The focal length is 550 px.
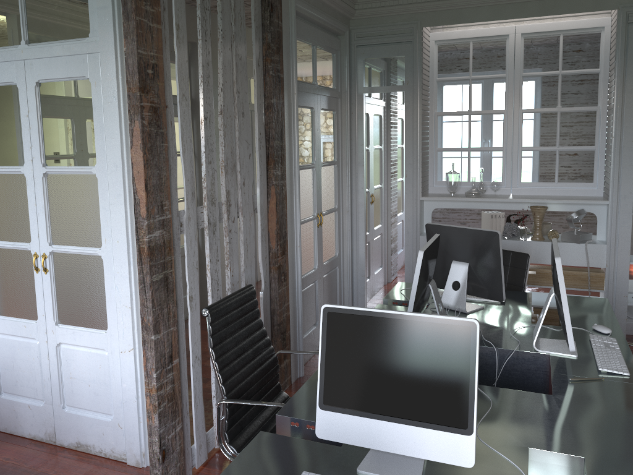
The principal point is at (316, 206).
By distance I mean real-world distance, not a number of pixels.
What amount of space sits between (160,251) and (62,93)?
3.51ft

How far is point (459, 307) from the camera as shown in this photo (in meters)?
3.12

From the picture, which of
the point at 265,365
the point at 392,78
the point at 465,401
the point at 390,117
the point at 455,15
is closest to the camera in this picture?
the point at 465,401

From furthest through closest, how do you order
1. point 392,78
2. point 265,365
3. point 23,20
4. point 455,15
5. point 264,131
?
point 392,78
point 455,15
point 264,131
point 23,20
point 265,365

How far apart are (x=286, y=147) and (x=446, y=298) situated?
1.44 metres

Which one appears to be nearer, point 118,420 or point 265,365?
point 265,365

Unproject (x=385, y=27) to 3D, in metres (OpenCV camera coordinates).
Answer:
(0.60, -1.56, 4.75)

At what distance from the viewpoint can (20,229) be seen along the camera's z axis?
3.09 metres

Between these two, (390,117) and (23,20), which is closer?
(23,20)

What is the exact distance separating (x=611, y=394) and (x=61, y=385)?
2791mm

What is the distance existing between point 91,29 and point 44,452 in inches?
92.5

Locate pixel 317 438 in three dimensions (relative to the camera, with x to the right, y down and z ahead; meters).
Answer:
(0.00, 0.83, 1.96)

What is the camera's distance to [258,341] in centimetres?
267

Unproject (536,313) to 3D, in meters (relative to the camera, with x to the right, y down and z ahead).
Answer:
(1.85, 0.90, 4.61)

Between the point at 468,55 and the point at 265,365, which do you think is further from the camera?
the point at 468,55

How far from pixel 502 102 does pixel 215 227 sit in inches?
120

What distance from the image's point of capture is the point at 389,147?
6.40 metres

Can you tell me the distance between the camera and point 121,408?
2.95m

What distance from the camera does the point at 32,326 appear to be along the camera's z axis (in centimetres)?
312

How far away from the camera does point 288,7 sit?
3.68m

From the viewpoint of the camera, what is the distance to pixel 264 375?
104 inches

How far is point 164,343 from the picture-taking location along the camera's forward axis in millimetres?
2534

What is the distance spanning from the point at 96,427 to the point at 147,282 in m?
1.17
